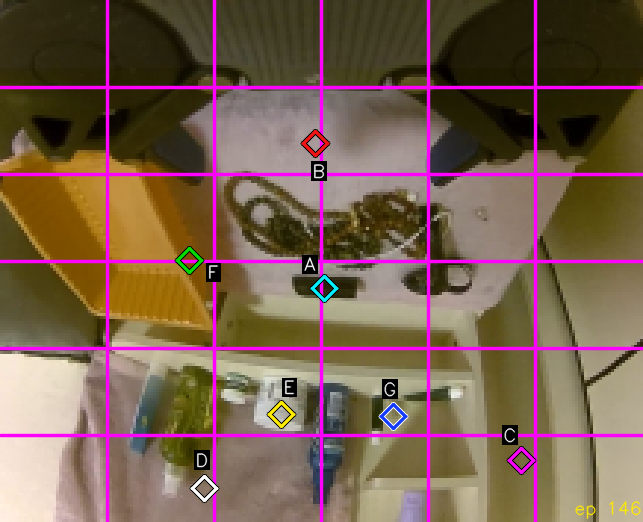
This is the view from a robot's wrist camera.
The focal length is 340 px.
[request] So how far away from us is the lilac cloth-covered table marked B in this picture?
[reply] Around 257 millimeters.
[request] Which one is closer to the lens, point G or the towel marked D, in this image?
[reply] Should be the towel marked D.
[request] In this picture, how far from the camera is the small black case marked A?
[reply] That's 379 millimeters.
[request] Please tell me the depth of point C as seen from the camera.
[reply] Close to 371 millimeters.
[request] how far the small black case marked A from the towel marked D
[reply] Around 293 millimeters.
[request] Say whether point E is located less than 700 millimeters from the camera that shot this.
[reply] Yes
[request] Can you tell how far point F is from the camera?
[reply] Close to 349 millimeters.
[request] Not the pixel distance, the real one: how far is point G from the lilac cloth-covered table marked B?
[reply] About 354 millimeters.
